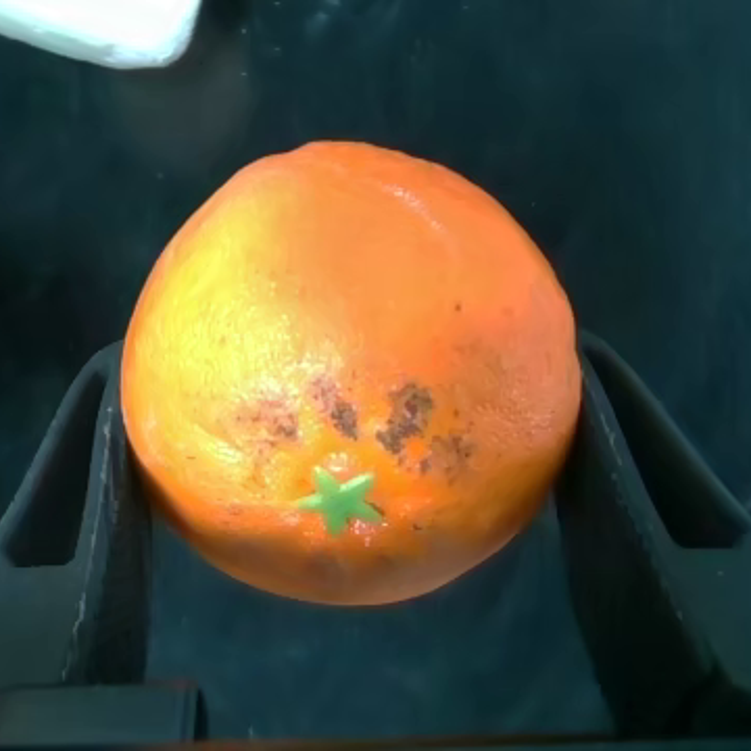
Width of the orange at pixel (351,372) please. Answer in inches. Just the number.
2.4
How far away from the viewer does the orange at pixel (351,372) sit, in inches? Just the number.
3.1
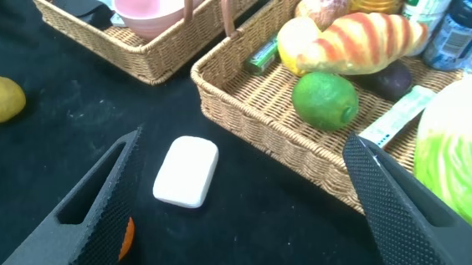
Width of the soap bar at pixel (190,161) please. Answer in inches. Just the number.
2.4
How far away from the viewer does the soap bar at pixel (190,161) sit, in inches? Just the number.
12.8
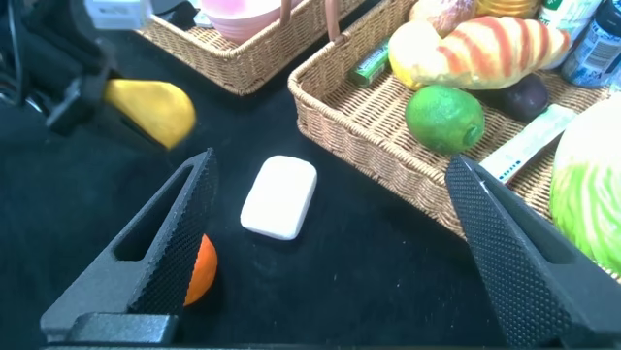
Width of the white soap bar at pixel (277,203) please. Answer in inches. Just the number.
2.4
How far away from the viewer does the white soap bar at pixel (277,203) sit, in inches? Just the number.
12.4
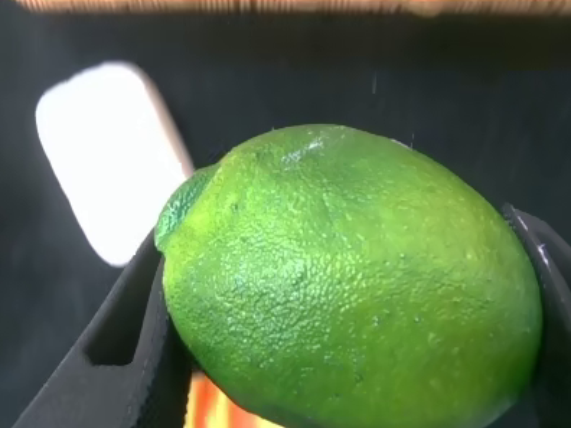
Width of the green fruit at pixel (353,300) please. Answer in inches. Just the number.
3.2
How far away from the viewer does the green fruit at pixel (353,300) sit, in inches? Just the number.
3.1
